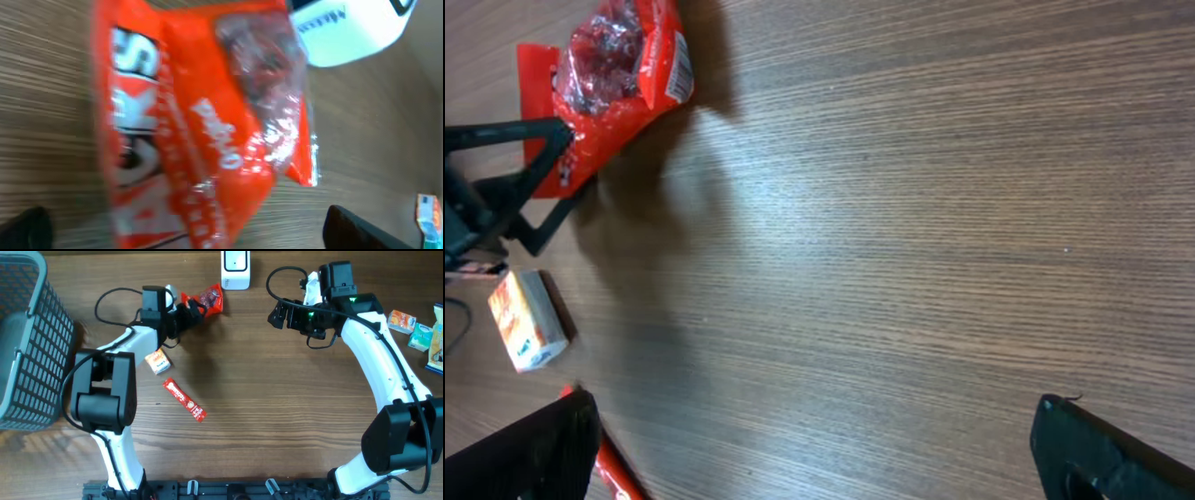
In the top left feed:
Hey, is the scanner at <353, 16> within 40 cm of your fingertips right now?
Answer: yes
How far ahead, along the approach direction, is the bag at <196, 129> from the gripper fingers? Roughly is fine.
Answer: around 0.01 m
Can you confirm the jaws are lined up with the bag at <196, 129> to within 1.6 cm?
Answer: no
